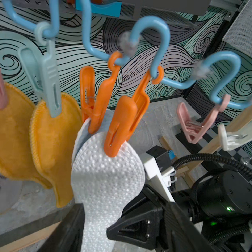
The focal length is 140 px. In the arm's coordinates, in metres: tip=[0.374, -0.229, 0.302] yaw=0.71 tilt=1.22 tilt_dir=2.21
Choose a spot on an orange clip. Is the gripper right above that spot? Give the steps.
Orange clip: pixel (121, 128)
Going straight down, the gripper lands at: (104, 241)
Gap right in the picture ≈ -0.008 m, after correcting for the viewing angle (in raw pixels, the point is right of the landing spot)
Gap up in the picture ≈ 0.038 m
Picture right, in the arm's axes = (cos(yaw), sin(yaw)) = (cos(0.71), sin(0.71)) = (0.758, 0.652)
Picture up, in the arm's axes = (-sin(yaw), cos(yaw)) = (-0.652, 0.758)
Move = gap right * picture right + gap up * picture up = -0.008 * (0.758, 0.652) + 0.038 * (-0.652, 0.758) = (-0.031, 0.024) m
New position = tip + move = (0.374, -0.229) + (-0.031, 0.024) = (0.343, -0.205) m
Length of the move = sqrt((-0.031)^2 + 0.024^2) = 0.039 m
Lined up (within 0.02 m)? 0.039 >= 0.02, so no
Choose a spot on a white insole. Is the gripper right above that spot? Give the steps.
White insole: pixel (106, 174)
Going straight down, the gripper lands at: (104, 241)
Gap right in the picture ≈ -0.012 m
Gap up in the picture ≈ 0.037 m
Picture right, in the arm's axes = (cos(yaw), sin(yaw)) = (cos(0.71), sin(0.71)) = (0.758, 0.652)
Picture up, in the arm's axes = (-sin(yaw), cos(yaw)) = (-0.652, 0.758)
Move = gap right * picture right + gap up * picture up = -0.012 * (0.758, 0.652) + 0.037 * (-0.652, 0.758) = (-0.033, 0.020) m
New position = tip + move = (0.374, -0.229) + (-0.033, 0.020) = (0.341, -0.209) m
Length of the move = sqrt((-0.033)^2 + 0.020^2) = 0.039 m
Lined up (within 0.02 m)? 0.039 >= 0.02, so no
